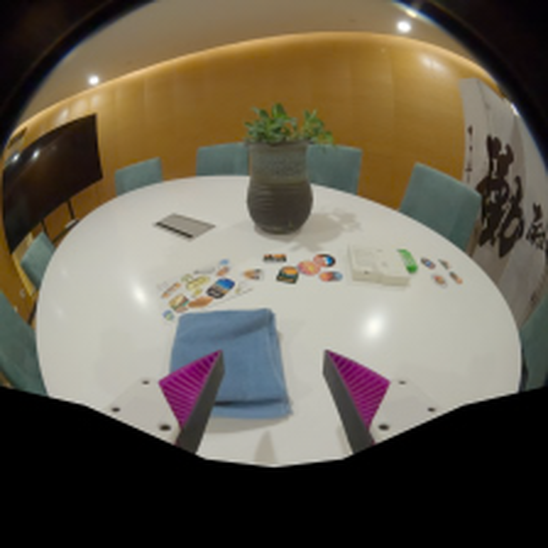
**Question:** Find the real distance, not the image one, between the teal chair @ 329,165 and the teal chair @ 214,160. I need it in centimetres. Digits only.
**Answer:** 94.8

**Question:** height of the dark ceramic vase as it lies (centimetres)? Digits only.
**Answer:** 26.7

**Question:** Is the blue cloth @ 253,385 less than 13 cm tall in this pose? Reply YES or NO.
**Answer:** YES

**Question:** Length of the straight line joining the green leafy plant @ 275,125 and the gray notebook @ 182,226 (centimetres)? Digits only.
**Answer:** 49.3

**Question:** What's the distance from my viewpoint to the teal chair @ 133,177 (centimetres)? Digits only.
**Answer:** 148.9

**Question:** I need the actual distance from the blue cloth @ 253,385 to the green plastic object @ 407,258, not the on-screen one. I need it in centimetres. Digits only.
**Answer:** 50.8

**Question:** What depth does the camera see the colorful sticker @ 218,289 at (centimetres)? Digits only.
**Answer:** 46.7

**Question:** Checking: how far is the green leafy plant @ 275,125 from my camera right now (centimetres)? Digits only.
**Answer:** 42.8

